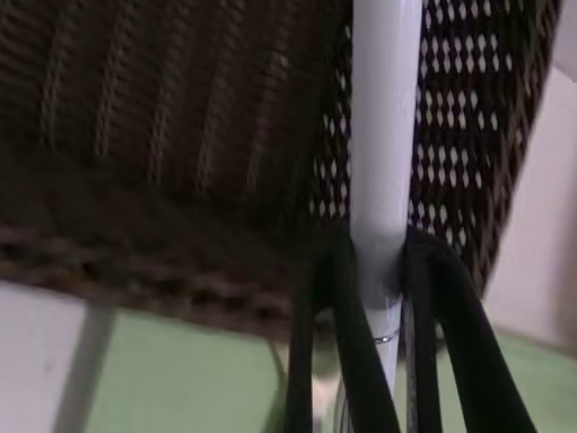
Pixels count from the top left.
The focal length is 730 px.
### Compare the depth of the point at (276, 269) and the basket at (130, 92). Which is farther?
The basket at (130, 92)

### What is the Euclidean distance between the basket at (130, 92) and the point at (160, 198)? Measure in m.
0.04 m

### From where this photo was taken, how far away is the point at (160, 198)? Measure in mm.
295 mm

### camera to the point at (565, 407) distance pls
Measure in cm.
46 cm

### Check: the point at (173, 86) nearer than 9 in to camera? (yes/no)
No

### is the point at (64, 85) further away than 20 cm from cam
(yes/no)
Yes

